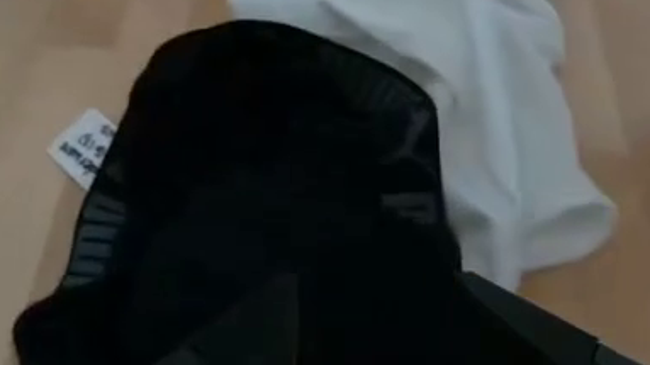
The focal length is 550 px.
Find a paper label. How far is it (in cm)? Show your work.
Location: (77, 150)
Opposite edges: (66, 170), (109, 122)
Apparent size = sqrt((109 - 66)**2 + (170 - 122)**2) = 64 px
Actual size ~ 3.6 cm
Distance from the camera = focal length * actual size / apparent size = 550 * 3.6 / 64 = 30.9 cm
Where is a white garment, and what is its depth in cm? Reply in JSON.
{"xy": [437, 4], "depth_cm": 29.0}
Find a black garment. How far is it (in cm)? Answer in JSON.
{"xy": [274, 150], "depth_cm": 25.7}
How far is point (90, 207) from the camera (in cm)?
26.8
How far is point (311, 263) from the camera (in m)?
0.23
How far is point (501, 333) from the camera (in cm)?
8.1
